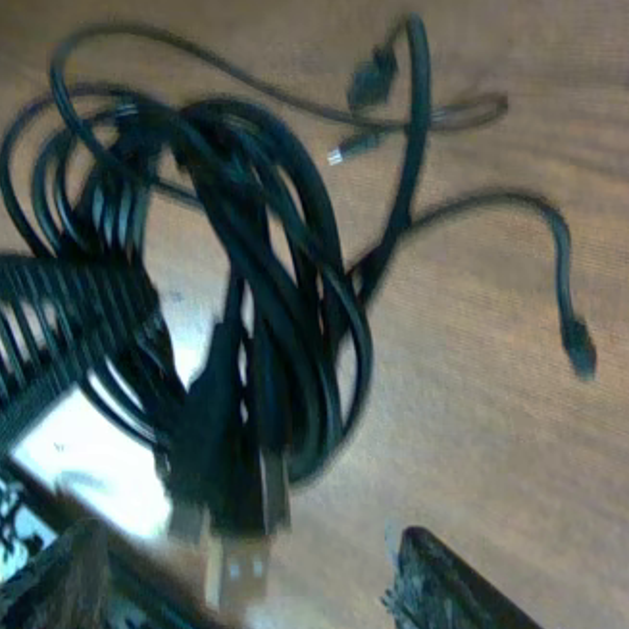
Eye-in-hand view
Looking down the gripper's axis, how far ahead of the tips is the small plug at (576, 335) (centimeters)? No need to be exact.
18cm
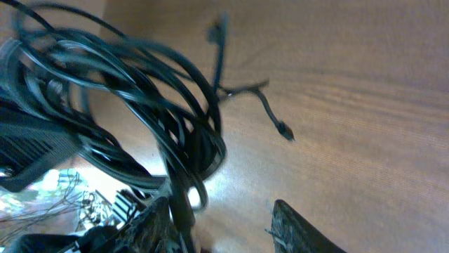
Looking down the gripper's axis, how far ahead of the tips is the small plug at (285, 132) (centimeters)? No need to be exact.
25cm
